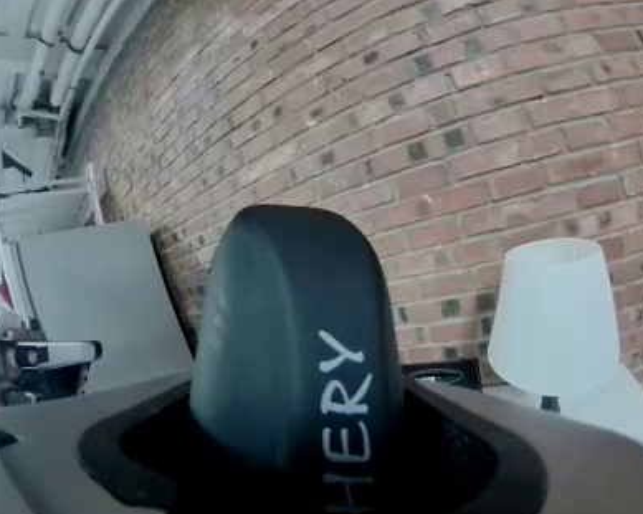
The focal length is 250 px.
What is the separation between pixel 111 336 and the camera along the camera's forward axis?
700 mm

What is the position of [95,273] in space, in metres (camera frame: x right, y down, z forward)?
(-0.803, 0.060, 0.694)

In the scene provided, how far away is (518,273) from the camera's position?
0.32 metres

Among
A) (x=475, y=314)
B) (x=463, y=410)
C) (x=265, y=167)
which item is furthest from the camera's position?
(x=265, y=167)

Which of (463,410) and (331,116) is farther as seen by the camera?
(331,116)

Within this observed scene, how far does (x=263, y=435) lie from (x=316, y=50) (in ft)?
2.43

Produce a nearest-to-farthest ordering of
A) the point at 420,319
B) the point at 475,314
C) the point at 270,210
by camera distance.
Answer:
the point at 270,210 < the point at 475,314 < the point at 420,319

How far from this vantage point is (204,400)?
0.216 ft

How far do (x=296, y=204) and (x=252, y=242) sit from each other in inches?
23.12

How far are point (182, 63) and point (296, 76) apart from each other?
0.55 meters

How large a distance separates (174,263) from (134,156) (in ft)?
1.90

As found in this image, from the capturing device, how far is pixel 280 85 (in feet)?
1.94

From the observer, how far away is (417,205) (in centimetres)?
52.4

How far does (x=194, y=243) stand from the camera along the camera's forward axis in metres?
0.89

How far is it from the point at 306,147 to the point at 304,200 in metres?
0.14

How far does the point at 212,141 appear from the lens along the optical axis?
735 mm

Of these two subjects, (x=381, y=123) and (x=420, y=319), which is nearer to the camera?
(x=381, y=123)

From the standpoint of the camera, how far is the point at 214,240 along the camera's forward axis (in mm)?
831

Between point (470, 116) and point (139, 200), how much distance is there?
132.2cm

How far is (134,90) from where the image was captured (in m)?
0.89

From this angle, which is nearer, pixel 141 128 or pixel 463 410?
pixel 463 410

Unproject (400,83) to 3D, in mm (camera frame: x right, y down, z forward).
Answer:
(177, -380, 472)

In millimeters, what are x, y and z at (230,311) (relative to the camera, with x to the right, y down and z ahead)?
(-29, 18, 77)
